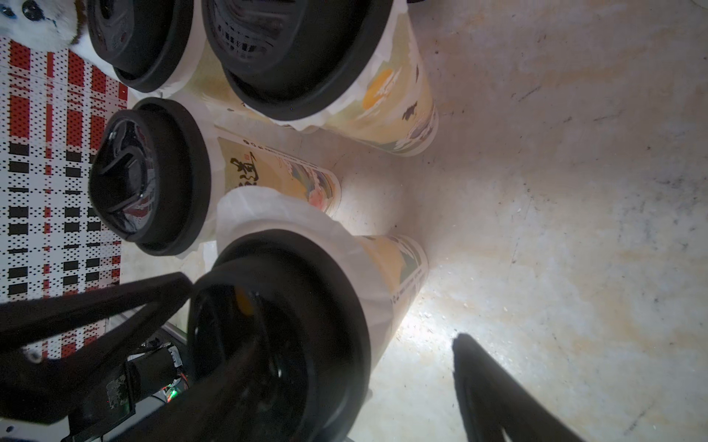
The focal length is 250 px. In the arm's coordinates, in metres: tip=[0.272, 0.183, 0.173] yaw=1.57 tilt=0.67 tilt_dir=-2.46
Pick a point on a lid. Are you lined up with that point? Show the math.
Lid: at (306, 275)
Spot straight below the gripper: (358, 358)
Offset right in the image ≈ -0.014 m
Offset up in the image ≈ 0.030 m
Image right, in the arm's axes = (cos(yaw), sin(yaw)) = (cos(1.57), sin(1.57)) = (0.001, 1.000)
Image up, in the arm's axes = (-sin(yaw), cos(yaw)) = (-1.000, 0.001)
Move = offset right × image right + offset up × image up = -0.014 × (0.001, 1.000) + 0.030 × (-1.000, 0.001) = (-0.030, -0.014) m
New position = tip + move = (0.272, 0.183) + (-0.030, -0.014) = (0.242, 0.169) m
Length of the move = √((-0.030)² + (-0.014)²) = 0.033 m
Lined up (within 0.02 m)? 0.033 ≥ 0.02, so no
